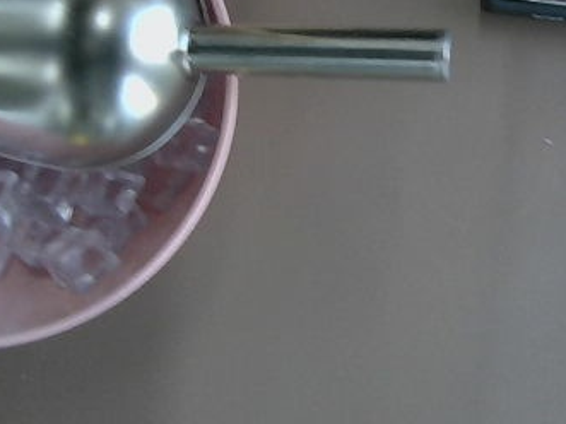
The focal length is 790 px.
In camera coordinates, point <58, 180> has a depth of 35 cm.
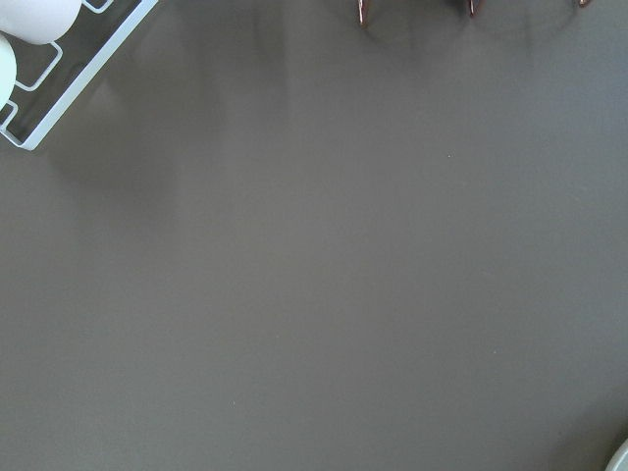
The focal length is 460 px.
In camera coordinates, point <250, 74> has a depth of 38 cm.
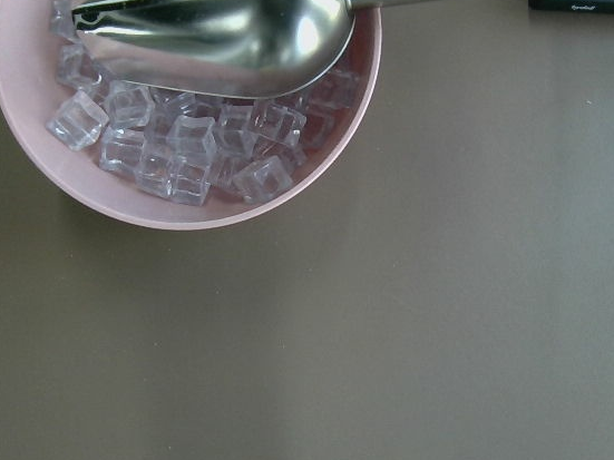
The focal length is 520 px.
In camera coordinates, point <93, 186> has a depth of 27 cm.
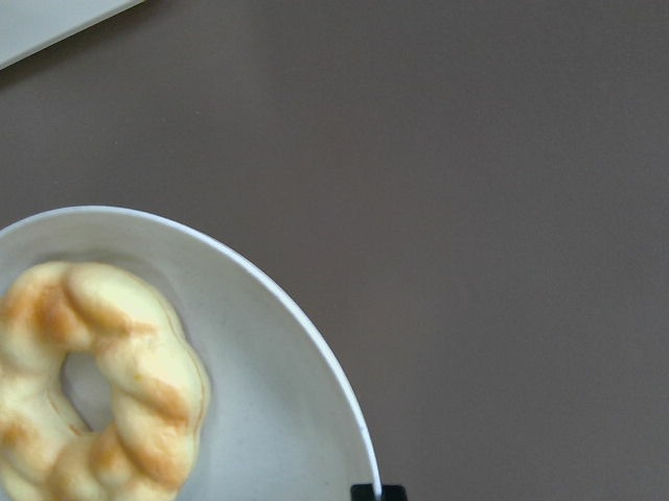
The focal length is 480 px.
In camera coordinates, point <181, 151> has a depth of 32 cm.
